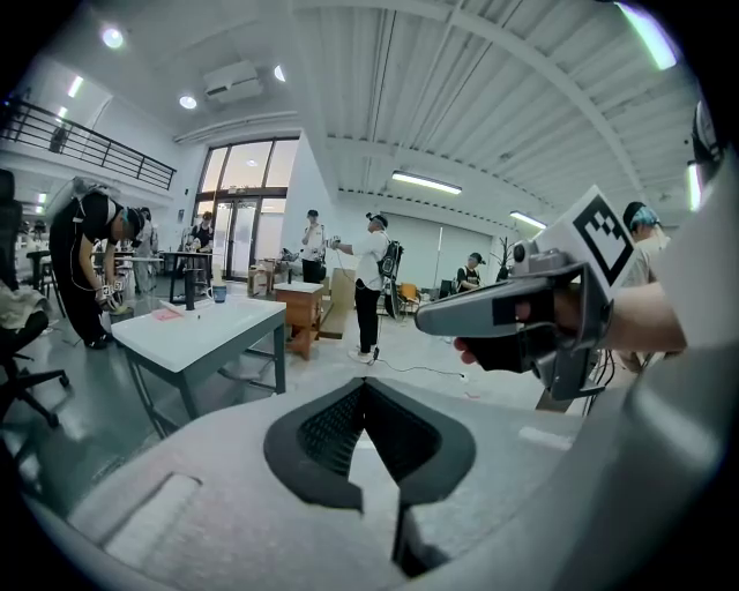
> Depth to the spot at (330, 346), please. Tell me briefly.
Depth: 2.19 metres.
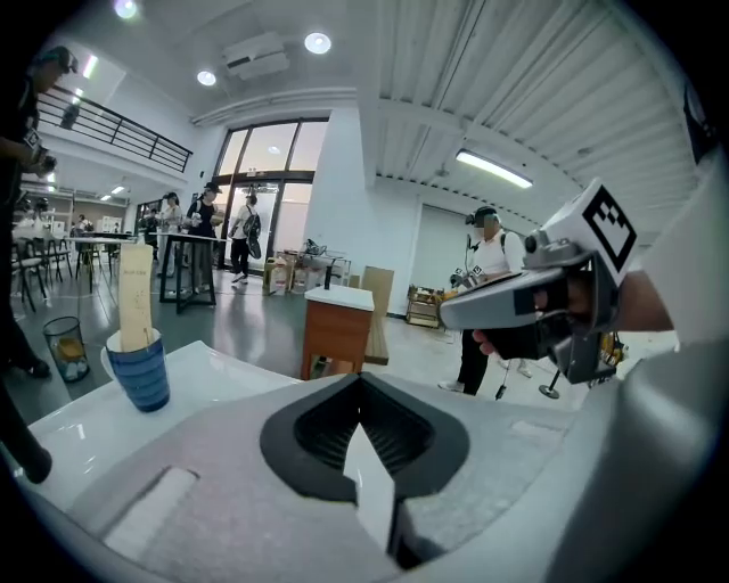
> Depth to the spot at (296, 198), please. Tell me briefly.
Depth: 3.79 metres.
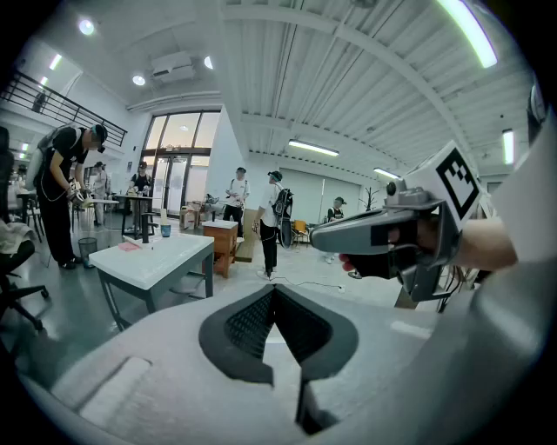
> Depth to the spot at (161, 278), please. Tell me briefly.
Depth: 0.38 metres.
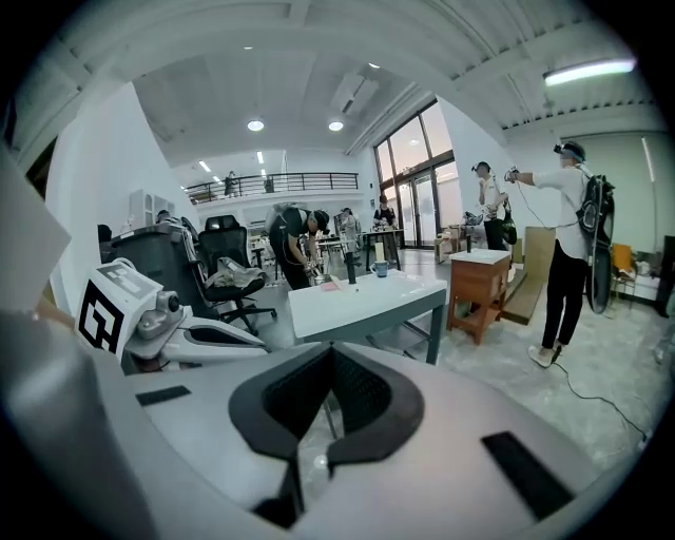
> Depth to the spot at (223, 359), please. Tell me briefly.
Depth: 0.12 metres.
